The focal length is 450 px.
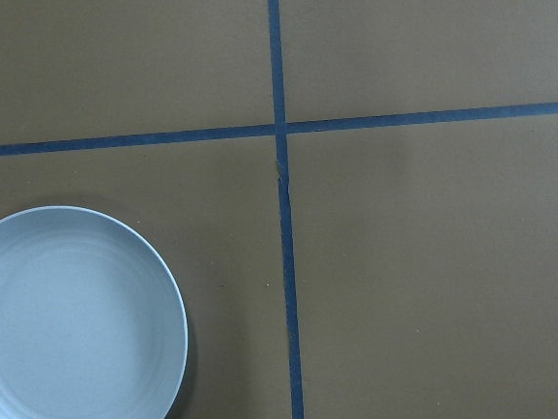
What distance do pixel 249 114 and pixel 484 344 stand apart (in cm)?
29.9

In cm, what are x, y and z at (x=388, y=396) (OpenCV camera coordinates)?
(9.8, 16.7, 39.6)

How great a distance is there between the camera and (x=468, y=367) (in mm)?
395

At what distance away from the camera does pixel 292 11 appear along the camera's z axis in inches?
16.69

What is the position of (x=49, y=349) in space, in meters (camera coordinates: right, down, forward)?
(-0.210, 0.129, 0.409)

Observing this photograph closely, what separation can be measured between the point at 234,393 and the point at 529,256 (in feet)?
0.960

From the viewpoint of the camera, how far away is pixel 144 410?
0.394 meters

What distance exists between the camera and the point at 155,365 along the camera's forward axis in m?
0.402

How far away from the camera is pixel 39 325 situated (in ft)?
1.347

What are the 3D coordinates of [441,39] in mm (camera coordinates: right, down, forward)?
(151, -158, 416)

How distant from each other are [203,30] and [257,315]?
0.893 feet

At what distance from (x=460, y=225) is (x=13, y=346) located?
42.4cm

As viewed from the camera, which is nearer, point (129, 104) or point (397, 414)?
point (397, 414)

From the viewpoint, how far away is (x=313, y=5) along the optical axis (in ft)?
1.389

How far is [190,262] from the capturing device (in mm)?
412

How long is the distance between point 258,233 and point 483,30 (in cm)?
28.1

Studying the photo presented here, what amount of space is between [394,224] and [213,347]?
0.653 ft

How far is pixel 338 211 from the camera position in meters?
0.409

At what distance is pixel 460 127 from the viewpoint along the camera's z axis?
410 mm
